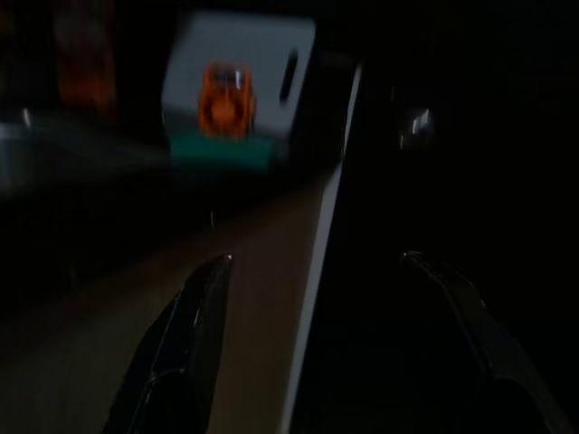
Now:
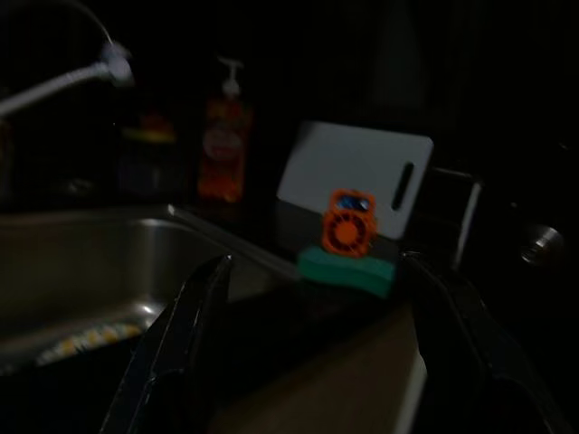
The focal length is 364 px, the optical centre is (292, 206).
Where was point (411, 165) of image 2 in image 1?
[296, 52]
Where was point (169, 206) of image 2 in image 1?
[25, 111]
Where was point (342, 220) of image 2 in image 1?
[218, 95]
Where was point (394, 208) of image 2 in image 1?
[282, 100]
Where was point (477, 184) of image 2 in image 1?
[359, 67]
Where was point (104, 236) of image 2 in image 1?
out of view
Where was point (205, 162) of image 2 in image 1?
[62, 55]
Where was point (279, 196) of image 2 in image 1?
[162, 100]
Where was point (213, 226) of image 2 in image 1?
[80, 127]
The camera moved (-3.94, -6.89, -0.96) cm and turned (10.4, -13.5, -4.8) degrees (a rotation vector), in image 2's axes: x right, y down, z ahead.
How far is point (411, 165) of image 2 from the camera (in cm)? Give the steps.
In image 1: (296, 52)
Lens distortion: small
Without the rotation = (296, 52) rotated by (-10.4, 13.5, 4.8) degrees = (391, 126)
Shift in y = 126 - 165 = -39 px
Pixels from centre = 126 - 206 = -80 px
Depth = (focal length * move down - pixels from centre * move ahead) / shift = (364 * (-6.89) - (-80) * (-0.96)) / (-39) = (-2507.96 - 76.8) / (-39) = -2584.76 / (-39) = 66.3 cm
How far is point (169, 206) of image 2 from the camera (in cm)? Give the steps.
In image 1: (25, 111)
Lens distortion: small
Without the rotation = (25, 111) rotated by (-10.4, 13.5, 4.8) degrees = (150, 171)
Shift in y = 171 - 206 = -35 px
Pixels from centre = 171 - 206 = -35 px
Depth = (focal length * move down - pixels from centre * move ahead) / shift = (364 * (-6.89) - (-35) * (-0.96)) / (-35) = (-2507.96 - 33.6) / (-35) = -2541.56 / (-35) = 72.6 cm
